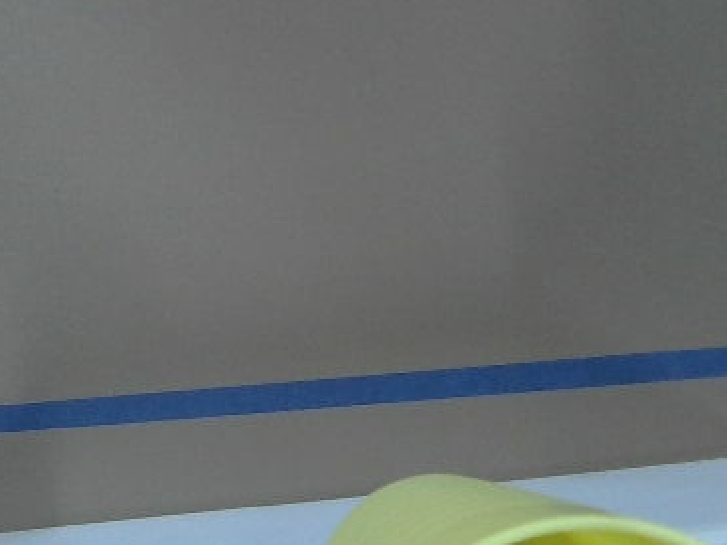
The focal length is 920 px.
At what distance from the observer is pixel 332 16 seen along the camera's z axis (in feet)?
1.078

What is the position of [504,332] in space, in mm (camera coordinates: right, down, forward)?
(48, 21, 329)

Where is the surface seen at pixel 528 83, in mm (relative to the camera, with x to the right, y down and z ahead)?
(58, -67, 330)

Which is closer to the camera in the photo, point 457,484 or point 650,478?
point 457,484

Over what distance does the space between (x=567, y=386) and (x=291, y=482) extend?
101mm

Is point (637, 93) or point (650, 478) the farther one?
point (637, 93)

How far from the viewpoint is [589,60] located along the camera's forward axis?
1.085ft

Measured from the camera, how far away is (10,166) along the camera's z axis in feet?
1.064

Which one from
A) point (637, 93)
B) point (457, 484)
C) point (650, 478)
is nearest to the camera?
point (457, 484)

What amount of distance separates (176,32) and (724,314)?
21.6cm

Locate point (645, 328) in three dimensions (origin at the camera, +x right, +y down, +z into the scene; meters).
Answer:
(0.096, 0.019, 0.331)

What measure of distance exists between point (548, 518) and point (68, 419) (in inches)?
7.41

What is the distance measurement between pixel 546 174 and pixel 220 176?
0.115 metres

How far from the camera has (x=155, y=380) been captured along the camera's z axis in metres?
0.326

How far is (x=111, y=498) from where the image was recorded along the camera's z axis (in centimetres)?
32.5

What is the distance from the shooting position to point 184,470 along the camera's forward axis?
12.81 inches

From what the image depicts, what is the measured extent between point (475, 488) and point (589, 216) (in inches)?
5.18

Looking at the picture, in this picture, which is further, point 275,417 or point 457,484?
point 275,417

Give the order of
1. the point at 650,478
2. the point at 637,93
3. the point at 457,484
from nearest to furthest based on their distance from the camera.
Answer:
the point at 457,484 → the point at 650,478 → the point at 637,93

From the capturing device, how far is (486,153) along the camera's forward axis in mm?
330

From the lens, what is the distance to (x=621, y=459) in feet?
1.082

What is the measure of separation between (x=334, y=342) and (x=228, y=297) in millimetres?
41

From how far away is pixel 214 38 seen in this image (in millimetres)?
327
